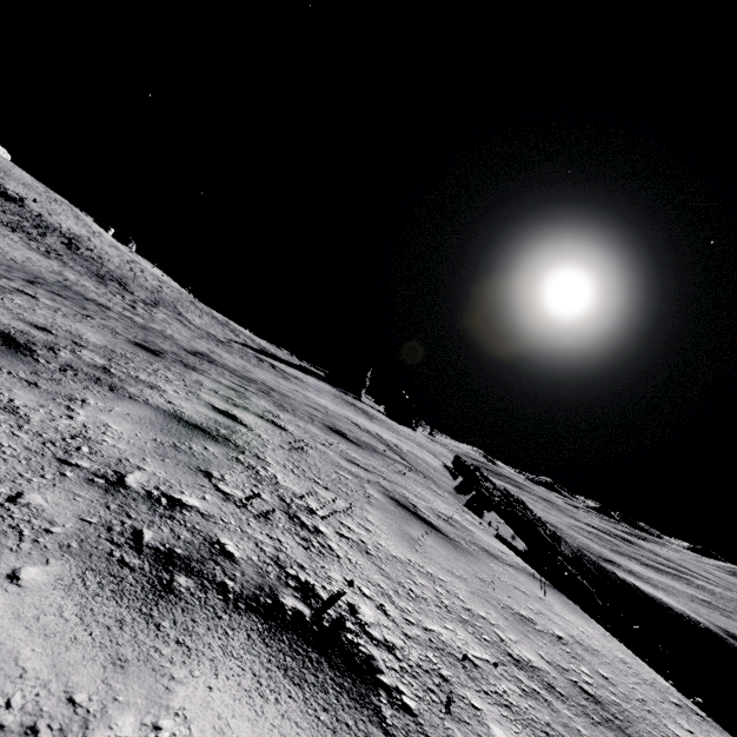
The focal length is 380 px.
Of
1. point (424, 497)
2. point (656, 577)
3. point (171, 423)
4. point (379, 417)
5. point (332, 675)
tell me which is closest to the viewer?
point (332, 675)

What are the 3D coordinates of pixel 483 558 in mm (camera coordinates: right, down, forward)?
(1178, 1955, 3850)

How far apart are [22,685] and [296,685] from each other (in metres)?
0.61

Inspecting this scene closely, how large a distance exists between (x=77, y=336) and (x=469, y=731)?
5.68m

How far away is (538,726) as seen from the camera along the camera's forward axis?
4.96 ft

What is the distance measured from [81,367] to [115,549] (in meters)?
2.78

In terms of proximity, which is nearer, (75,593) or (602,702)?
(75,593)

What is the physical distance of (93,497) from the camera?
1.42m

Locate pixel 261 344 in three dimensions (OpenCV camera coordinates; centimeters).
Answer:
(-1550, -343, 5502)

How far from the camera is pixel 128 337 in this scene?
7659 mm

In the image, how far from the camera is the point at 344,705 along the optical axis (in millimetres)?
1044

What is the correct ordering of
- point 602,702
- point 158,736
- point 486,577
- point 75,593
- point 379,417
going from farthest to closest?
point 379,417, point 486,577, point 602,702, point 75,593, point 158,736

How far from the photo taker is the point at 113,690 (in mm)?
769

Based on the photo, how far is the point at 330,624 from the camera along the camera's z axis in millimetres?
1381

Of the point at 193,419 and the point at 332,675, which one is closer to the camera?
the point at 332,675

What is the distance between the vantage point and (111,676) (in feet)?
2.61

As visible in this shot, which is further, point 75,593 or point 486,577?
point 486,577

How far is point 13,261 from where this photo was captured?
1514cm

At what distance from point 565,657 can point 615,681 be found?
402mm

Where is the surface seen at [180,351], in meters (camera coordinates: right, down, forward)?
(-5.01, -0.44, 10.09)

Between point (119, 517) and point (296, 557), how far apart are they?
0.76m

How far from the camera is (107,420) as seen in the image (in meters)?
2.30

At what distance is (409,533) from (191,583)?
8.19ft
